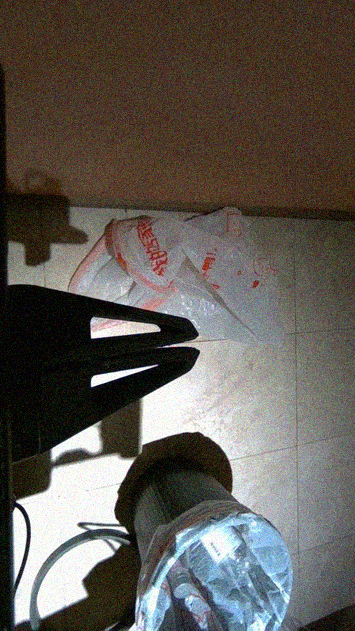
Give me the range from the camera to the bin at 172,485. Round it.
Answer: 0.70 m
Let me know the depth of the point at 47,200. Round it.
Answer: 0.67 m
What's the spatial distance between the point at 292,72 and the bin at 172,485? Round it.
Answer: 0.73 m
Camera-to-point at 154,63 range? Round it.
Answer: 0.28 m
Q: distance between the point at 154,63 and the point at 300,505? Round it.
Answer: 1.15 m
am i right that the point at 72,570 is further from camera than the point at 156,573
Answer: Yes
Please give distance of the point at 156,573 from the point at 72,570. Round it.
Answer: 0.34 m
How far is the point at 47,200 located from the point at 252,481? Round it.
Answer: 0.90 m
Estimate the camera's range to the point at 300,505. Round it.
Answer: 1.00 m
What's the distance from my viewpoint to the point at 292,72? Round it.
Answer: 0.30 m
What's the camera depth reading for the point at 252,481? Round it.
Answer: 0.92 m
